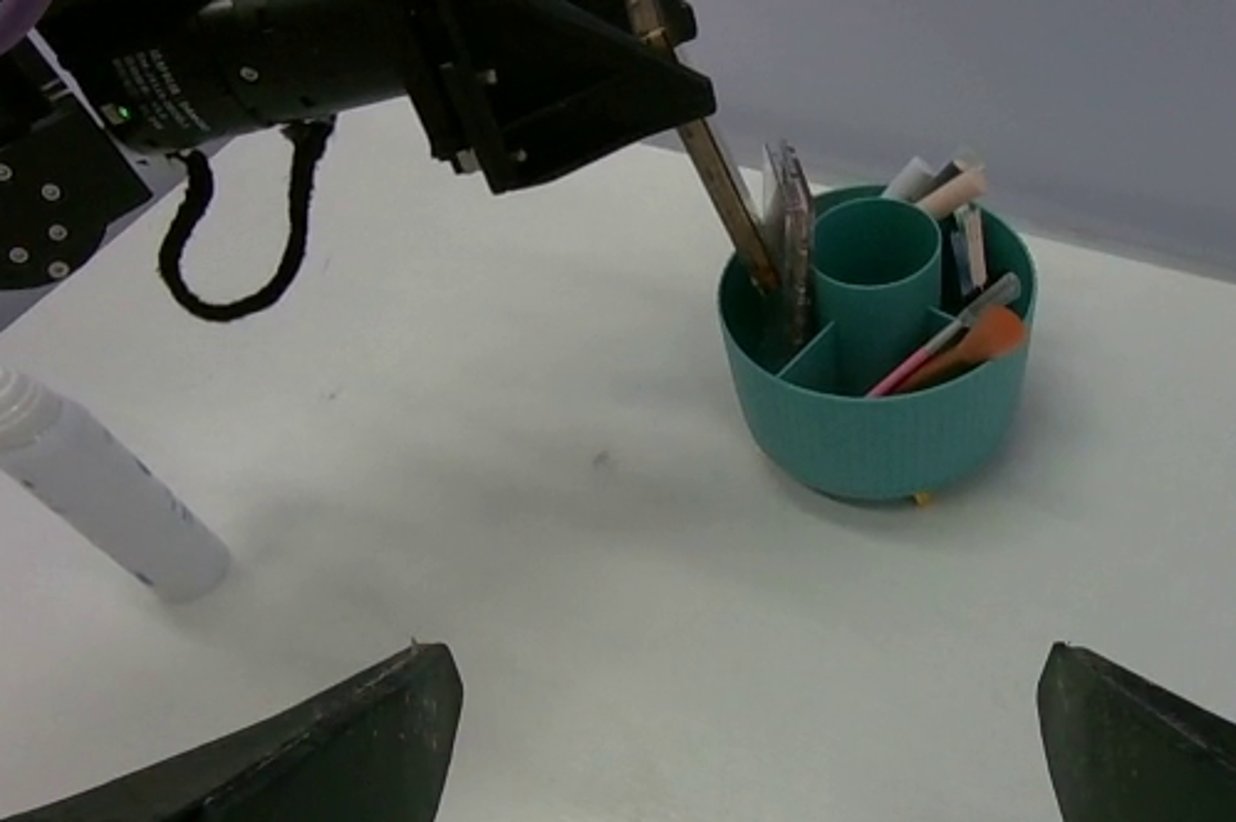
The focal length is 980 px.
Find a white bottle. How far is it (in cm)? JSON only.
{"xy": [87, 488], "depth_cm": 45.2}
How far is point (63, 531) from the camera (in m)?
0.568
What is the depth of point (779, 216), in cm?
41.5
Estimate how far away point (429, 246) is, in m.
0.673
